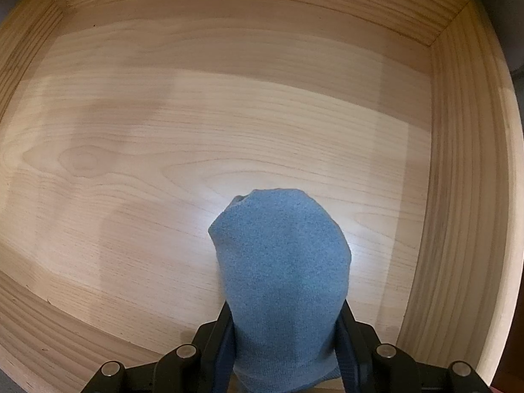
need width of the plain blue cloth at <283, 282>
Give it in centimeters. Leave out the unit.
4.6
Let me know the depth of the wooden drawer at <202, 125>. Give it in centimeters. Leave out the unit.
15.5
